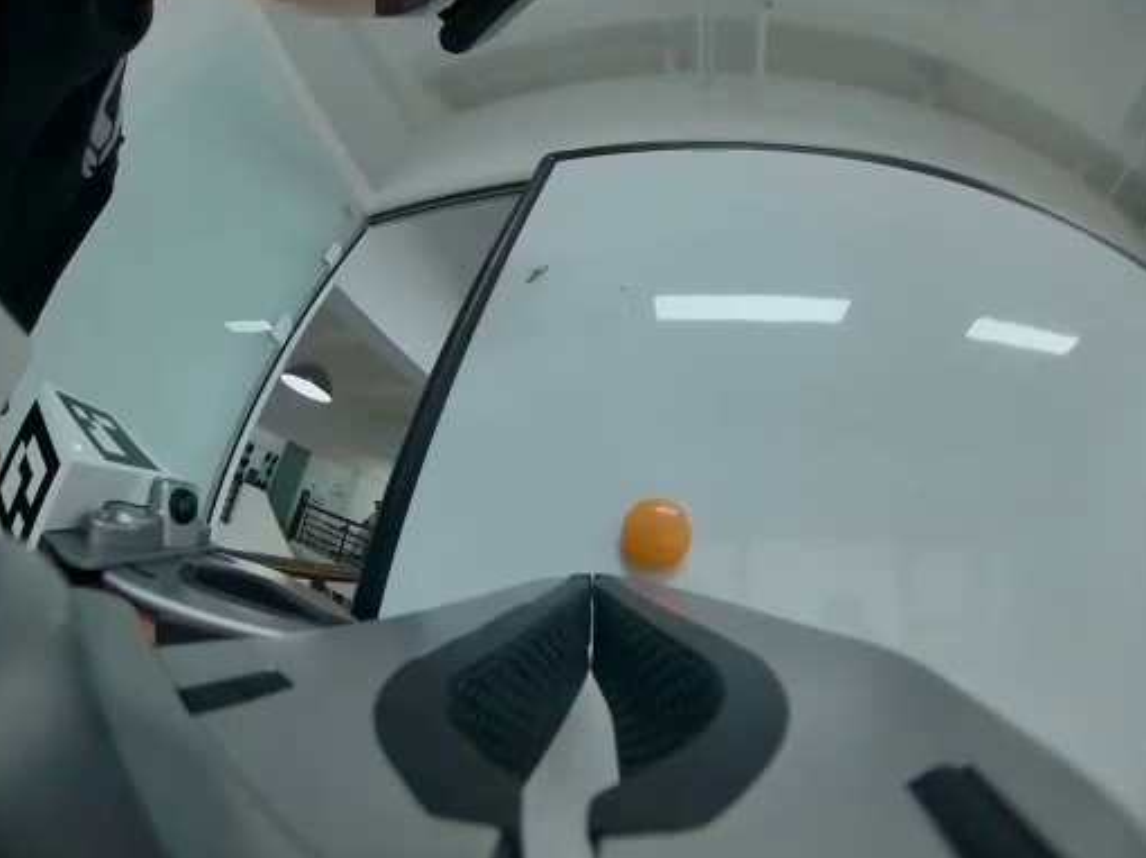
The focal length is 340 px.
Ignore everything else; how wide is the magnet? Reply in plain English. Just about 3.0 centimeters.
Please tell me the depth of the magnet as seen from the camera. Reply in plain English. About 13.9 centimeters from the camera.
